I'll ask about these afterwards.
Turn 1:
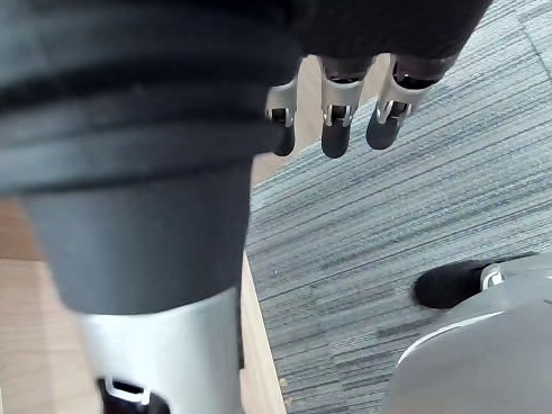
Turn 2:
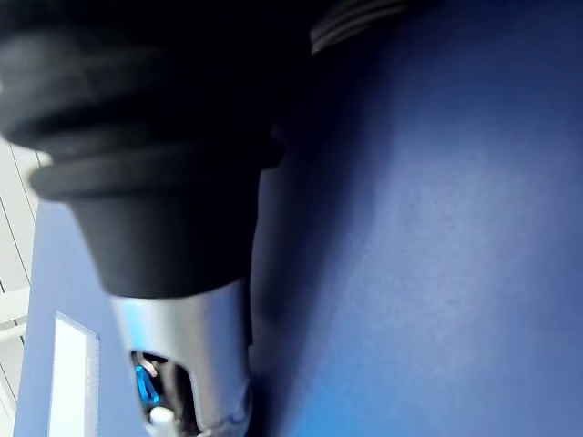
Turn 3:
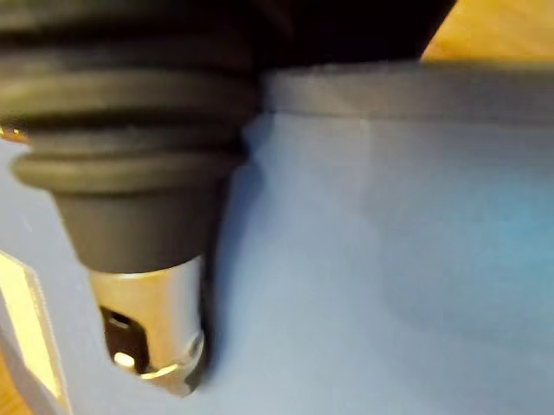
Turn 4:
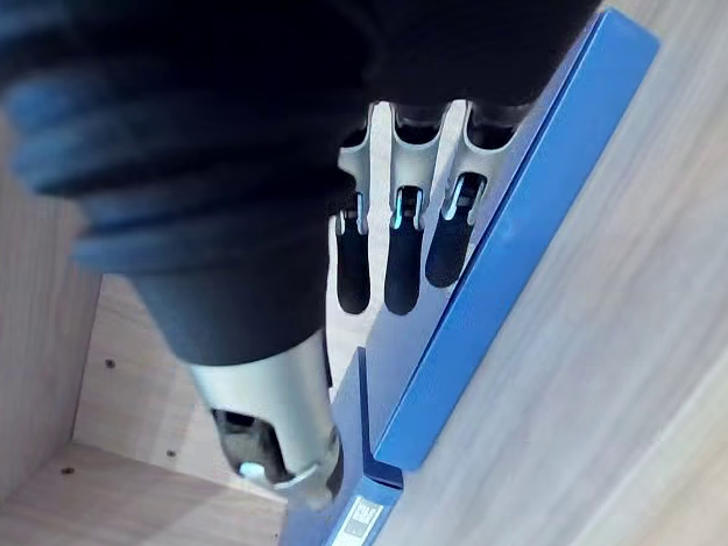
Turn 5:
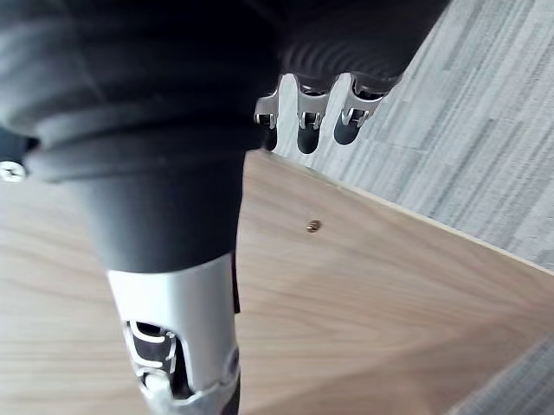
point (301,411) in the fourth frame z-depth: 7.7 centimeters
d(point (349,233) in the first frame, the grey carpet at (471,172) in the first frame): 22.9 centimeters
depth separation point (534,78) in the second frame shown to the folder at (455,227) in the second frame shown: 2.5 centimeters
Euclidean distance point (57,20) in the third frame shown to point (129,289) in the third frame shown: 9.9 centimeters
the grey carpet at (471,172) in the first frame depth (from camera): 56.4 centimeters
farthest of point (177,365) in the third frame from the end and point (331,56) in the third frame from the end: point (177,365) in the third frame from the end
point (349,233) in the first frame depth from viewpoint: 63.5 centimeters
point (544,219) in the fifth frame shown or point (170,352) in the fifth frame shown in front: point (170,352) in the fifth frame shown
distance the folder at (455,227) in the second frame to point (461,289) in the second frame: 2.2 centimeters
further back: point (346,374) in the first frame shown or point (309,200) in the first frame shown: point (309,200) in the first frame shown
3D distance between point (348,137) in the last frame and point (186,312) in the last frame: 14.7 centimeters
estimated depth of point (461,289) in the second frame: 9.3 centimeters
